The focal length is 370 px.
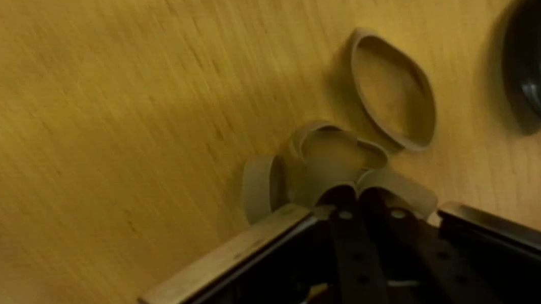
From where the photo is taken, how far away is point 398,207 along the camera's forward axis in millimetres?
129

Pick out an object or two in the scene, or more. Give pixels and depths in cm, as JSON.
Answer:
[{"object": "yellowish wood table", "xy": [116, 105], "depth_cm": 16.8}]

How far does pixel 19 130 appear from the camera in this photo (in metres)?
0.177

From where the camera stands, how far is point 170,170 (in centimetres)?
18.0

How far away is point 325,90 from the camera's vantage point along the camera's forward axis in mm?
156

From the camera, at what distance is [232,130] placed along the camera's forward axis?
16.8 cm

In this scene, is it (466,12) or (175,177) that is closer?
(466,12)

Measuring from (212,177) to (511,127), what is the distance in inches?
5.33

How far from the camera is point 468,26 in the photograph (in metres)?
0.140

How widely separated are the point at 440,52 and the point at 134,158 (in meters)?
0.142

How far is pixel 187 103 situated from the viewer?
0.164m

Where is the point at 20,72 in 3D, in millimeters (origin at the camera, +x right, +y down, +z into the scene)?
(-106, -34, 165)

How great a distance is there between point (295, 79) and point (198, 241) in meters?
0.102

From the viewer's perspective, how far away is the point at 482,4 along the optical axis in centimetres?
13.6

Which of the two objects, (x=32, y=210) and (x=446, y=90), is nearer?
(x=446, y=90)

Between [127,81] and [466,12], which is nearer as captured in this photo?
[466,12]

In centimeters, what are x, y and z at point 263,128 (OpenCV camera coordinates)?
(-0.3, -1.1, 16.6)

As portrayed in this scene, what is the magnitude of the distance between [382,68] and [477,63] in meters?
0.037
